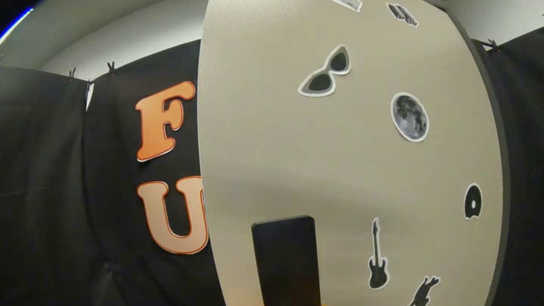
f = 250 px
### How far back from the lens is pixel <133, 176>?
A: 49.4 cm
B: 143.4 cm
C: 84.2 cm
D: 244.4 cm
C

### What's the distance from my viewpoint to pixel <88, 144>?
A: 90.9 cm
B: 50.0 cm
A

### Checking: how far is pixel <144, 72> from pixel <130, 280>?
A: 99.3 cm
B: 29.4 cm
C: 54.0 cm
A

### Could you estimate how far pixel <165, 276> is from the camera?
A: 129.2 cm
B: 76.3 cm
B

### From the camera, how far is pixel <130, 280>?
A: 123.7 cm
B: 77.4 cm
B

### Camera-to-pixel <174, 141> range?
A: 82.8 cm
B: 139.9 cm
A

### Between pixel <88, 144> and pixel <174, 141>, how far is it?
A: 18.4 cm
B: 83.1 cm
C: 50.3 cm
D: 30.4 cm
C

